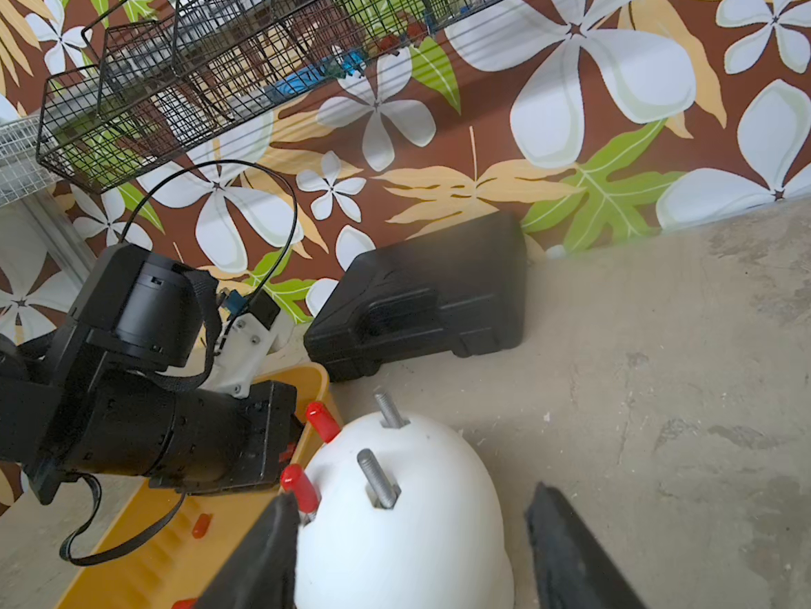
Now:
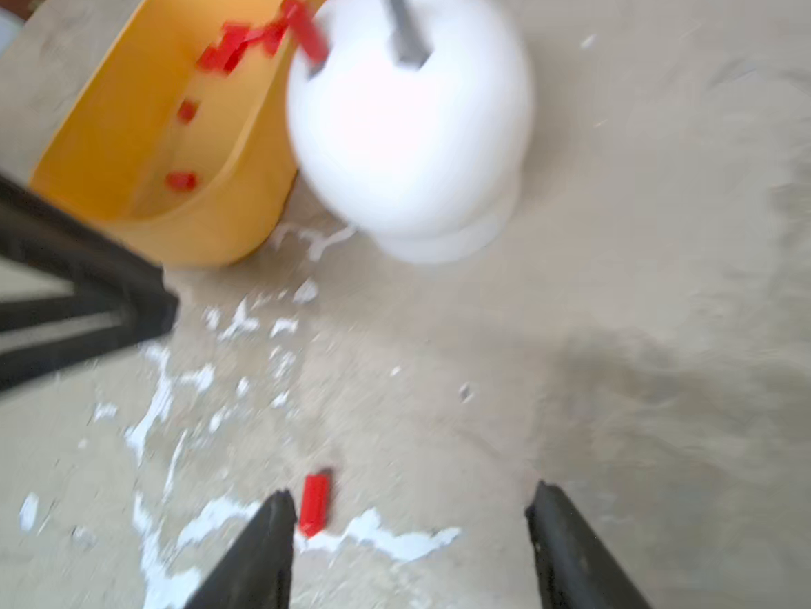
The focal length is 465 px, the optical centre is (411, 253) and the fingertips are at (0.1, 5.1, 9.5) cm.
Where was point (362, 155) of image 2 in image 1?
[351, 593]
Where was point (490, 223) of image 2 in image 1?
out of view
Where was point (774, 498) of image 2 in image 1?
out of view
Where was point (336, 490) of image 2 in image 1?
out of view
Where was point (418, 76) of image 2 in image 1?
[391, 517]
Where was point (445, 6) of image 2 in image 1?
[409, 450]
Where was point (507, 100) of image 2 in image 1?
[473, 520]
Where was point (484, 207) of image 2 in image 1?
out of view
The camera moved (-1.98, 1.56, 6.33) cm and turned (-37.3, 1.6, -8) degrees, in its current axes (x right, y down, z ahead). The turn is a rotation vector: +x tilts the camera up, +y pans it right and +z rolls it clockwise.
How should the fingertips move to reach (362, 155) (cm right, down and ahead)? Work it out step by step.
In image 1: (351, 593)
Lens distortion: small, but non-square pixels can throw off triangulation
Estimated depth ≈ 18.3 cm
Right of the camera ≈ -1.9 cm
Down from the camera ≈ -3.6 cm
Offset = (right, down, depth) - fingertips = (-1.9, -3.6, 18.3) - (0.1, 5.1, 9.5) = (-2.0, -8.7, 8.8) cm
Is that point where the fingertips would close? no
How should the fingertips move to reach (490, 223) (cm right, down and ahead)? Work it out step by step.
In image 1: out of view, so can't triangulate
Estimated depth ≈ 24.2 cm
Right of the camera ≈ 4.1 cm
Down from the camera ≈ -1.4 cm
Offset = (right, down, depth) - fingertips = (4.1, -1.4, 24.2) - (0.1, 5.1, 9.5) = (4.0, -6.5, 14.7) cm
Is that point where the fingertips would close? no
